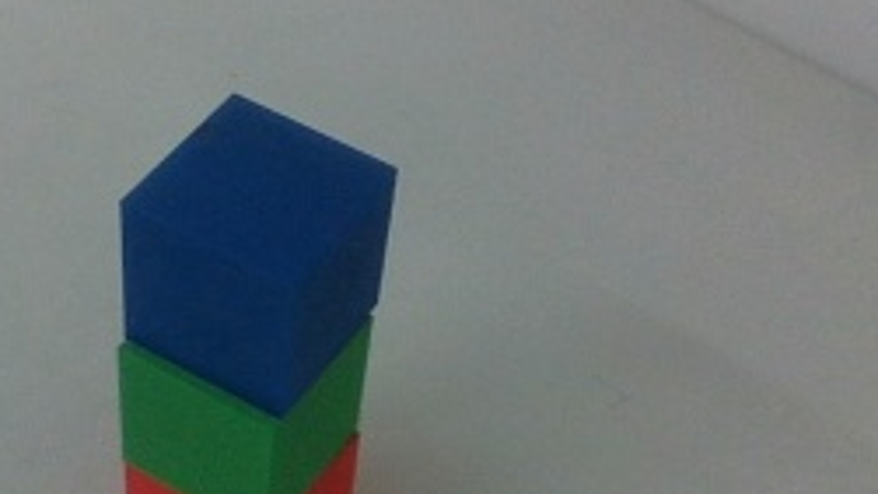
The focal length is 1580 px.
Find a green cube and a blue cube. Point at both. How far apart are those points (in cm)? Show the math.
Green cube: pixel (239, 457), depth ≈ 42.0 cm
Blue cube: pixel (253, 218), depth ≈ 38.0 cm
Difference across the image ≈ 5.9 cm
Depth difference = 42.0 - 38.0 = 4.0 cm
Distance = sqrt(difference across the image^2 + depth difference^2) = sqrt(5.9^2 + 4.0^2) = 7.1 cm
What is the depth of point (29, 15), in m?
0.67
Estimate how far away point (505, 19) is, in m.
0.69
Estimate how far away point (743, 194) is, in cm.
62.1
